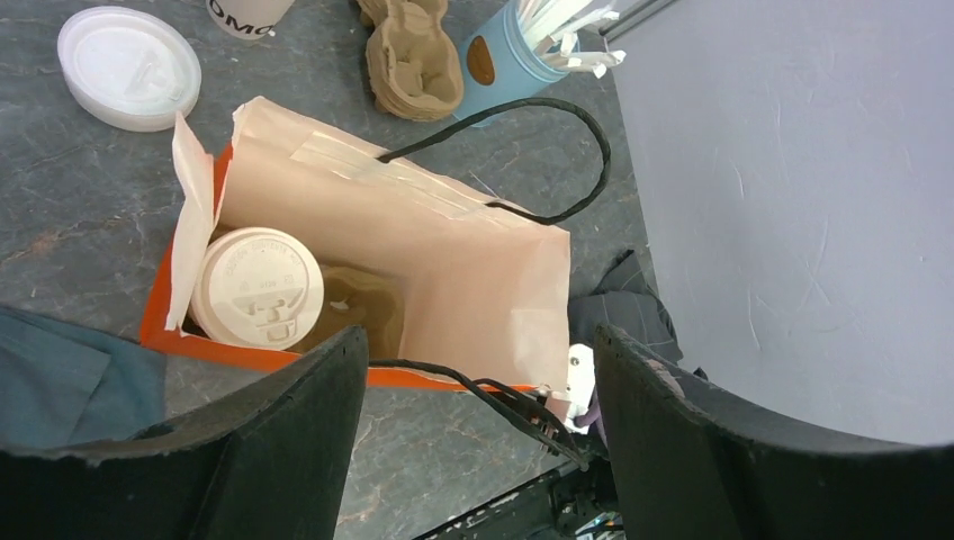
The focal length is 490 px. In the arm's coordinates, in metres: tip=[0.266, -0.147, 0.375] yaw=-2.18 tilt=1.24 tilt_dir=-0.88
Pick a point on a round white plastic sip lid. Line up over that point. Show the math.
Round white plastic sip lid: pixel (127, 56)
Where the gripper would land: (226, 378)
Offset right in the image ≈ -0.111 m
Offset up in the image ≈ 0.245 m
Image right, in the arm's axes = (cos(yaw), sin(yaw)) = (cos(-2.18), sin(-2.18)) = (-0.572, -0.820)
Image up, in the arm's axes = (-sin(yaw), cos(yaw)) = (0.820, -0.572)
Move = offset right * image right + offset up * image up = -0.111 * (-0.572, -0.820) + 0.245 * (0.820, -0.572) = (0.264, -0.049) m
Target = tip + move = (0.266, -0.147) + (0.264, -0.049) = (0.530, -0.196) m
Distance to move = sqrt(0.264^2 + (-0.049)^2) = 0.269 m
Lined up before moving (within 0.02 m)? 0.269 >= 0.02, so no
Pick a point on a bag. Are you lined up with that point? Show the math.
Bag: pixel (386, 218)
Where the gripper would land: (226, 378)
Offset right in the image ≈ 0.059 m
Offset up in the image ≈ 0.108 m
Image right, in the arm's axes = (cos(yaw), sin(yaw)) = (cos(-2.18), sin(-2.18)) = (-0.572, -0.820)
Image up, in the arm's axes = (-sin(yaw), cos(yaw)) = (0.820, -0.572)
Move = offset right * image right + offset up * image up = 0.059 * (-0.572, -0.820) + 0.108 * (0.820, -0.572) = (0.055, -0.110) m
Target = tip + move = (0.266, -0.147) + (0.055, -0.110) = (0.321, -0.257) m
Distance to move = sqrt(0.055^2 + (-0.110)^2) = 0.123 m
Lined up (within 0.02 m)? 0.123 >= 0.02, so no
